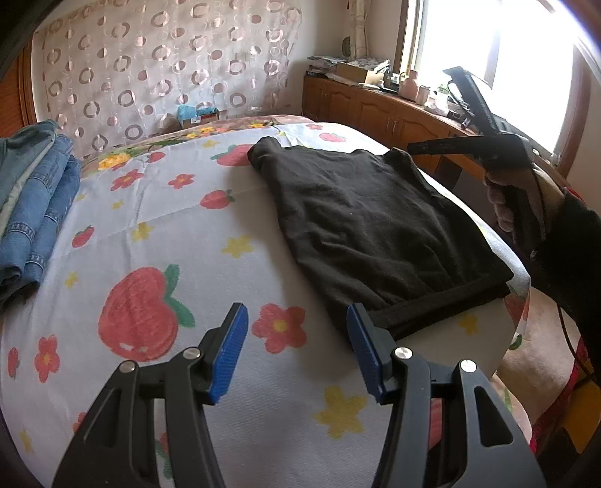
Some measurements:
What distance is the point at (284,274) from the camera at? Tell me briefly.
16.6 cm, roughly.
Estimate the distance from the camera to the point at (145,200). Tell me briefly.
Around 21.8 cm.
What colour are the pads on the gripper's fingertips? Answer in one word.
Blue
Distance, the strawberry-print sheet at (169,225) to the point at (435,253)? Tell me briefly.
Around 24.4 cm.
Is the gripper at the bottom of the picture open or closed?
The gripper is open, with its two jaws apart.
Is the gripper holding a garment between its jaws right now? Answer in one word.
No
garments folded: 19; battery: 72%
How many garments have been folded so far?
19 garments
